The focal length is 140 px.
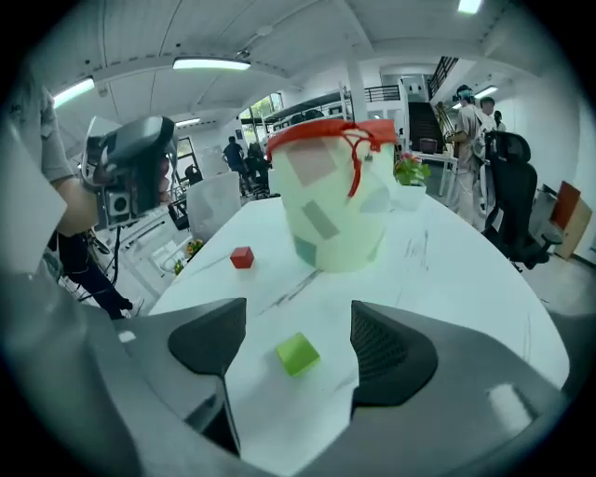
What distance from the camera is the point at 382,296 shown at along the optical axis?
0.525ft

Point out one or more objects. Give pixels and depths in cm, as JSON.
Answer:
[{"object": "green block", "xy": [298, 353], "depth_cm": 10.4}, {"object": "red block", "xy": [243, 258], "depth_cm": 23.8}]

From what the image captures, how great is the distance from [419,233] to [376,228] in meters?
0.166

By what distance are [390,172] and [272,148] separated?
145 millimetres

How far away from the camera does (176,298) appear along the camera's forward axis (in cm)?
20.0

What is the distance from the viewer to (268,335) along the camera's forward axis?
0.142m

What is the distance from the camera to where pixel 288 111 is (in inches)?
101.27

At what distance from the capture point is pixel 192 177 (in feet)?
5.561

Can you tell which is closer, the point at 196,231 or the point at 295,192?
the point at 295,192

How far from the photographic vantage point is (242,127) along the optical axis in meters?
5.383

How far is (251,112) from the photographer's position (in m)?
5.439

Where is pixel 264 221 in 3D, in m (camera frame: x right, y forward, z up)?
(-0.101, 0.409, 0.028)

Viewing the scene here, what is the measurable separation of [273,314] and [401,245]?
247mm

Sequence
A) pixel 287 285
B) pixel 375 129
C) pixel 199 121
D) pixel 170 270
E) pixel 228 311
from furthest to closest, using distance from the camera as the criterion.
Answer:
1. pixel 199 121
2. pixel 170 270
3. pixel 287 285
4. pixel 375 129
5. pixel 228 311

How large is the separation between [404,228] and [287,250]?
0.846ft

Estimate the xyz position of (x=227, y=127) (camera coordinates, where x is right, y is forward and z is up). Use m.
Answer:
(-3.009, 4.840, 4.423)

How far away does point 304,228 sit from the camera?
189 mm

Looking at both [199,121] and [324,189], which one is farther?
[199,121]
